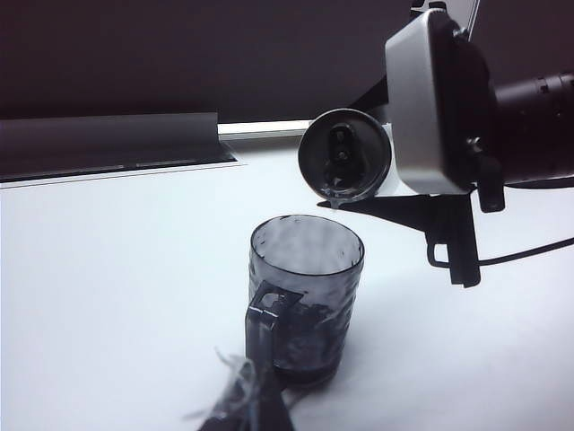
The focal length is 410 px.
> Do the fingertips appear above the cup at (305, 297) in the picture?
no
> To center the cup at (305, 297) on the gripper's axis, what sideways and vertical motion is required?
right by 1.4 centimeters and down by 8.1 centimeters
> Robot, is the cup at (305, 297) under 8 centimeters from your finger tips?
no
